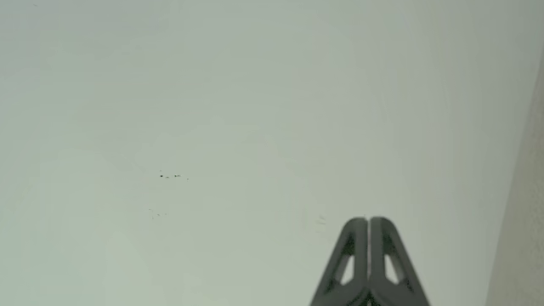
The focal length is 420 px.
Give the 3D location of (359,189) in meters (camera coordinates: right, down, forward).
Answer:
(0.134, 0.056, 0.634)

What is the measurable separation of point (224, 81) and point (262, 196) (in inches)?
7.00

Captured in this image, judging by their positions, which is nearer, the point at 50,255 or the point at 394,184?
the point at 394,184

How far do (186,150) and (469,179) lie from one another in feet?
1.403

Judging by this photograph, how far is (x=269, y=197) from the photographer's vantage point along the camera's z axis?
0.661 meters

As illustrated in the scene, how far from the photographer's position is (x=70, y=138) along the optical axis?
0.687 m

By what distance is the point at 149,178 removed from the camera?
0.687 meters

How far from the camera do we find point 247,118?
0.634 meters

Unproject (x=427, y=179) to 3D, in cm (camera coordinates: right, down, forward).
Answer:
(23.6, 3.8, 60.4)

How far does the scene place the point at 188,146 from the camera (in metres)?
0.659

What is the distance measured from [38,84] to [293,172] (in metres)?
0.372

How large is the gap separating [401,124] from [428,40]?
121mm

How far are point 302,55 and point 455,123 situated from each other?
0.235m

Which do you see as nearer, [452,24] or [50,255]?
[452,24]

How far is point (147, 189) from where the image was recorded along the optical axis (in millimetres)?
694

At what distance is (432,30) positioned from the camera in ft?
1.783

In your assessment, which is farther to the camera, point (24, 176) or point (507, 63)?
point (24, 176)

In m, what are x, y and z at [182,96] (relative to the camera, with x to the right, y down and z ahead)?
(-0.122, -0.078, 0.641)

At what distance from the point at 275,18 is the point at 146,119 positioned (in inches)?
9.30

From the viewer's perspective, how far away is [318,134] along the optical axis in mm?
626

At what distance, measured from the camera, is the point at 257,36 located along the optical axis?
1.964 ft
